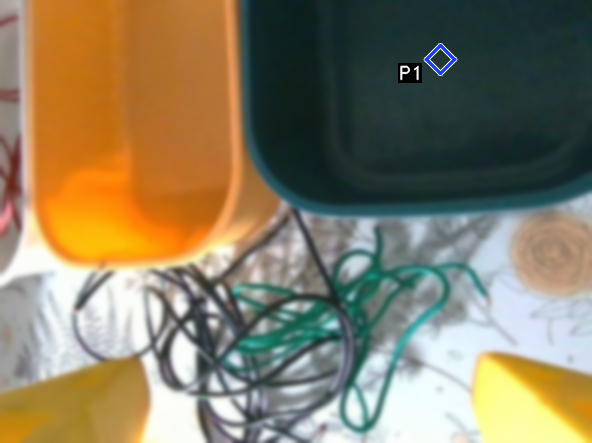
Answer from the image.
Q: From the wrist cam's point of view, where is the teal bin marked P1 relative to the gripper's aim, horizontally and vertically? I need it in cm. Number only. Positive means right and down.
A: +7.0, -4.3
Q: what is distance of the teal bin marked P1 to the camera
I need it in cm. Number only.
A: 23.0
